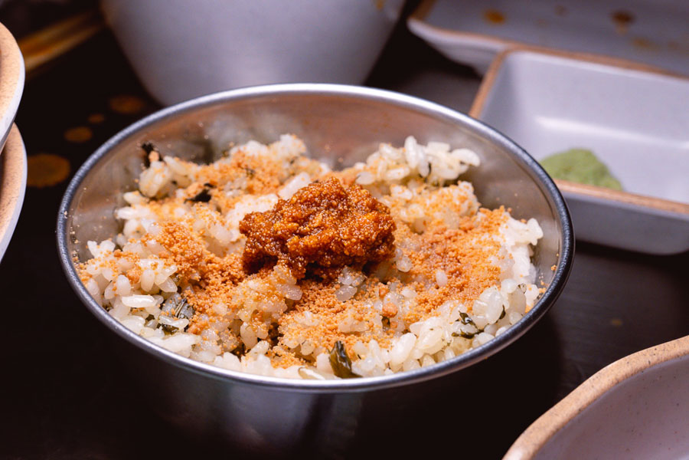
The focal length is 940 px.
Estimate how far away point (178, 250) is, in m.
0.221
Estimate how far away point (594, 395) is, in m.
0.190
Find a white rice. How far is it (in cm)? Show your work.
Pixel: (282, 288)
Edges: (83, 269), (531, 265)
Apparent size = √((531 − 83)² + (269 − 265)²) = 448 px
Real size ≈ 10.3 cm
Distance = focal length × real size / apparent size = 940 × 10.3 / 448 = 21.6 cm
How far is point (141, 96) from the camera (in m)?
0.337
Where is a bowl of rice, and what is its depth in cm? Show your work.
Pixel: (310, 256)
Edges: (65, 267), (570, 237)
Apparent size = √((570 − 65)² + (267 − 237)²) = 506 px
Real size ≈ 12.0 cm
Distance = focal length × real size / apparent size = 940 × 12.0 / 506 = 22.3 cm
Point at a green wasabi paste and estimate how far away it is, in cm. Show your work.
Pixel: (579, 169)
Edges: (543, 158), (621, 184)
Apparent size = √((621 − 543)² + (184 − 158)²) = 82 px
Real size ≈ 2.6 cm
Distance = focal length × real size / apparent size = 940 × 2.6 / 82 = 29.8 cm
